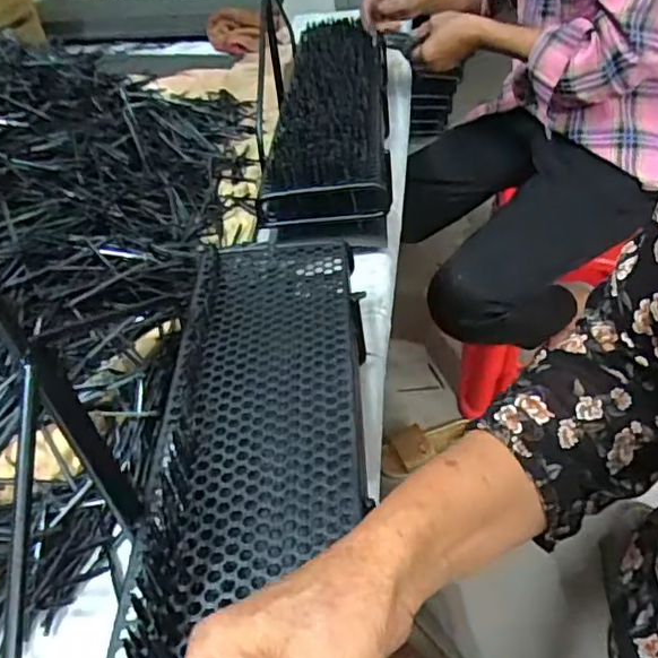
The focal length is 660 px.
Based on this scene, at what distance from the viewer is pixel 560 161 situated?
0.990 m

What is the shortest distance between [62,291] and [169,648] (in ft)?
1.292

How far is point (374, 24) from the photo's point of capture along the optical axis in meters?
1.108

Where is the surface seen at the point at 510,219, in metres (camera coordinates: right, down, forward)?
(0.261, -0.156, 0.931)

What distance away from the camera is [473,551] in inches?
12.28

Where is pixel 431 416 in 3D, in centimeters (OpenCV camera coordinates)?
(22.6, 19.3, 142.8)

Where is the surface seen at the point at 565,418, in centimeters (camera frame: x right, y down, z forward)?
(12.4, 4.7, 33.7)

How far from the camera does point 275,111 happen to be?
1156 millimetres

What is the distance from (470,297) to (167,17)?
3.594 feet

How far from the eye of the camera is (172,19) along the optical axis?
1.539 m

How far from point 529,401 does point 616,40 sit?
768 mm

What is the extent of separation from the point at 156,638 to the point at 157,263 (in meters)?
0.436

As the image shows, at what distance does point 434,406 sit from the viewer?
4.740 ft

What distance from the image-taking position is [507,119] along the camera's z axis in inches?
43.59

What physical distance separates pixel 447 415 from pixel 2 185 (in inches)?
39.34

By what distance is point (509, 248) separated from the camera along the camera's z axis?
0.889m

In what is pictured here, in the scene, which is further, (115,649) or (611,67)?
(611,67)

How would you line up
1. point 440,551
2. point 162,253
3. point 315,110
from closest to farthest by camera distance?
1. point 440,551
2. point 162,253
3. point 315,110

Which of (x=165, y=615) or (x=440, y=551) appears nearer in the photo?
(x=440, y=551)

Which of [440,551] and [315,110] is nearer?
[440,551]

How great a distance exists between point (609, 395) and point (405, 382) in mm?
1124

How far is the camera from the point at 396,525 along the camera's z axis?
28.3cm

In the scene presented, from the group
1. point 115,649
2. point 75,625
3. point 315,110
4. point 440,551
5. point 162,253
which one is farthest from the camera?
point 315,110
